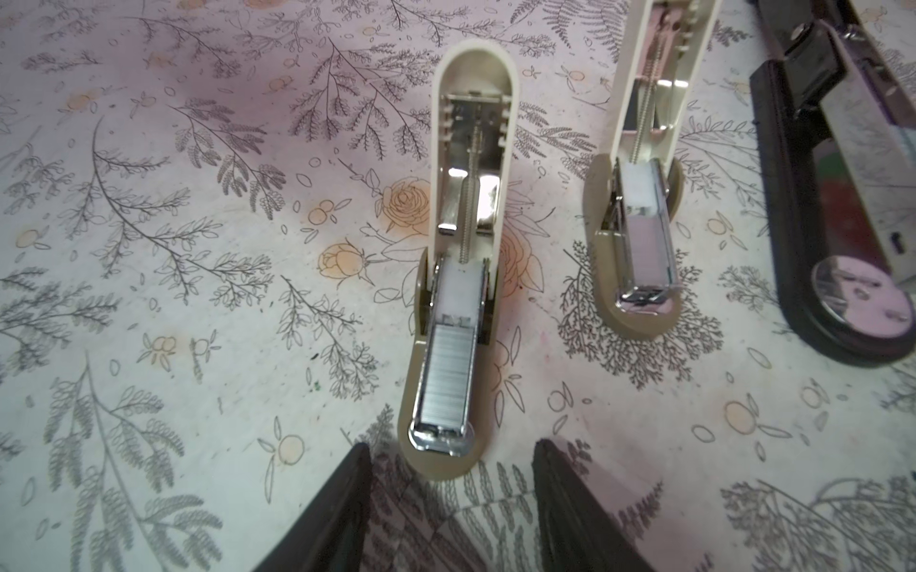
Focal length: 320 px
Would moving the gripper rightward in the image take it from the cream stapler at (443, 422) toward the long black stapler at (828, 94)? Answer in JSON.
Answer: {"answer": "yes"}
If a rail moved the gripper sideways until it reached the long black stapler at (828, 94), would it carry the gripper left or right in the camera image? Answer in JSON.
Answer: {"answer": "right"}
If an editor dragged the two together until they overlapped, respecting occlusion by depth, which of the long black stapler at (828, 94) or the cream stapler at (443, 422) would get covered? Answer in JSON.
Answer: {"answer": "the long black stapler"}
